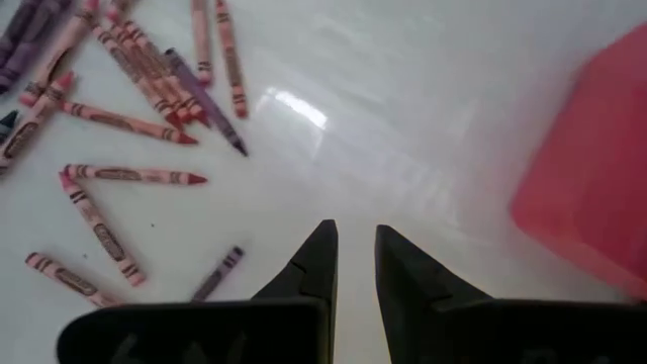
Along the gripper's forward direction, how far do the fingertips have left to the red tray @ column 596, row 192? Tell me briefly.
I'd say 12.5 cm.

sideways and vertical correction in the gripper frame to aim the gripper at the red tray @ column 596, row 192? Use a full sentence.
It's 18.7 cm right and 3.4 cm down in the gripper's frame.

